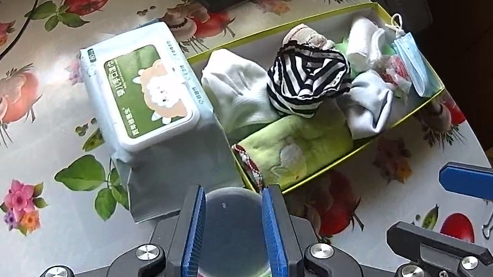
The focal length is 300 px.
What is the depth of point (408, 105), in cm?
30.8
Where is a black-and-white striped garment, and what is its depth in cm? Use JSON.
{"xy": [307, 77], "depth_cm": 25.4}
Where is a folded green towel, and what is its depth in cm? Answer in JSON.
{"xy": [297, 146], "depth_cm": 25.6}
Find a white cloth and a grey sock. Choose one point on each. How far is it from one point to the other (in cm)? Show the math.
White cloth: pixel (233, 87), depth ≈ 26.3 cm
Grey sock: pixel (373, 102), depth ≈ 26.2 cm
Gap across the image ≈ 13.2 cm
Depth gap = 26.3 - 26.2 = 0.1 cm
Total distance = √(gap across the image² + depth gap²) = √(13.2² + 0.1²) = 13.2 cm
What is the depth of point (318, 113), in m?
0.264
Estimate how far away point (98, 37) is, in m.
0.332
